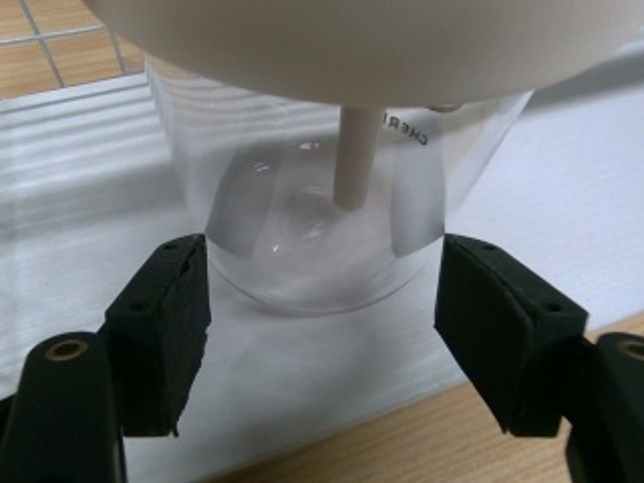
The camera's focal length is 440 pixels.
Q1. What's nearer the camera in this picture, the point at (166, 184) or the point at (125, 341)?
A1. The point at (125, 341) is the nearer one.

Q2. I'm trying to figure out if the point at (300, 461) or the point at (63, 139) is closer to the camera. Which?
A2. Going with the point at (300, 461).

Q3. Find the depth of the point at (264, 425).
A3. 4.3 inches from the camera.

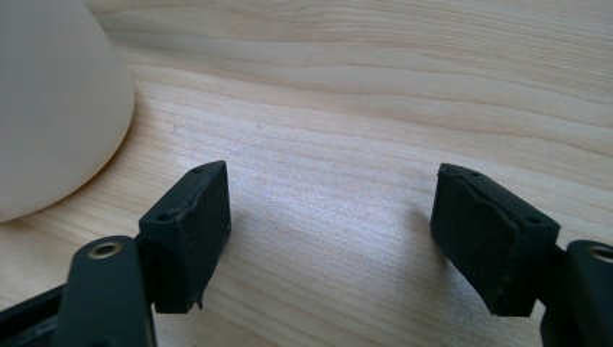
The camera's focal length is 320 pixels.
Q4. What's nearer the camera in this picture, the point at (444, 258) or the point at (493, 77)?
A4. The point at (444, 258) is the nearer one.

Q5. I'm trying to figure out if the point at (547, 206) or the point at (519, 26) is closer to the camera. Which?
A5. Going with the point at (547, 206).

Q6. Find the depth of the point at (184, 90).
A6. 5.3 inches from the camera.

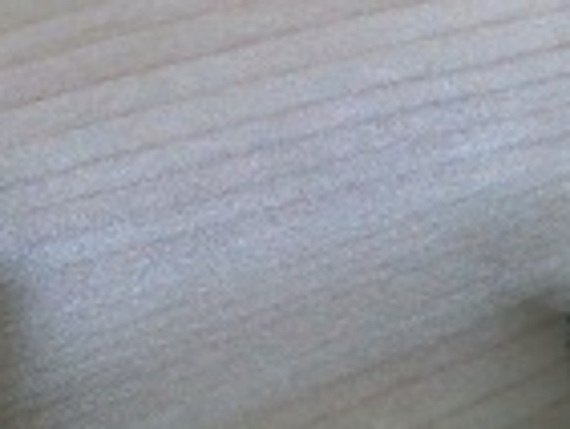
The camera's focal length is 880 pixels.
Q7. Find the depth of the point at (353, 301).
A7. 4.3 inches from the camera.

